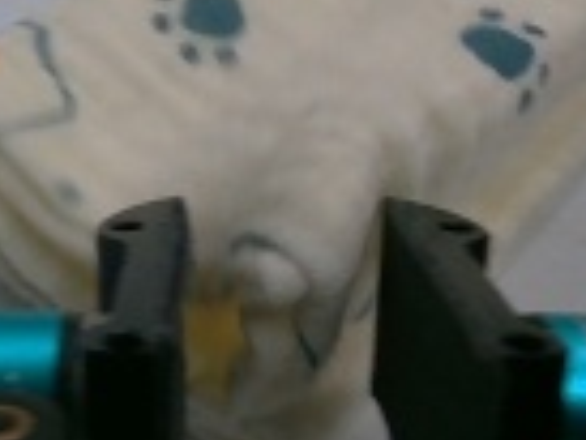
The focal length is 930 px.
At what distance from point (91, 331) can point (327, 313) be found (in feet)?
0.113

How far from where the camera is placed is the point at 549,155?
15.9cm

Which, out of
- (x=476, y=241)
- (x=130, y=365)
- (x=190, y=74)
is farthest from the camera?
(x=190, y=74)

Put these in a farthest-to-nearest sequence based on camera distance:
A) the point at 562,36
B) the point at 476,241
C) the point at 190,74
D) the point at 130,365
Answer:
the point at 562,36, the point at 190,74, the point at 476,241, the point at 130,365

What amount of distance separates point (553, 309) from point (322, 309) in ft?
0.204

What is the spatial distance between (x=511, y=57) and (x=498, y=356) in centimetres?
7.1

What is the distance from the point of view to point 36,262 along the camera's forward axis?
0.105 meters

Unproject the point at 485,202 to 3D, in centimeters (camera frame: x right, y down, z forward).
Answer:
(2.8, -0.2, 14.2)

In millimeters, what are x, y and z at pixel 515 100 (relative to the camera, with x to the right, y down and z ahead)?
(30, -17, 133)

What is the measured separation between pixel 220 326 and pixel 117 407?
2.9cm

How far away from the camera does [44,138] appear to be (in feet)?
0.346

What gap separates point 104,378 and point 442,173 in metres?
0.067

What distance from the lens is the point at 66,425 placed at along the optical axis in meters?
0.069

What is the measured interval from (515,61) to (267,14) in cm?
3.5

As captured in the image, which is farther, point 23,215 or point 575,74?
point 575,74

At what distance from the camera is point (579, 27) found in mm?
145

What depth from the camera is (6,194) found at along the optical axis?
0.103 meters

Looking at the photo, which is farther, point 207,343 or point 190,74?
point 190,74

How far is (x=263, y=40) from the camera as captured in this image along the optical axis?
0.128 meters

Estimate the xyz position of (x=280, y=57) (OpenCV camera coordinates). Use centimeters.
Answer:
(-0.2, -2.2, 12.7)

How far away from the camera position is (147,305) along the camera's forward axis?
2.97 inches

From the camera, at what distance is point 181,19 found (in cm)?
12.7
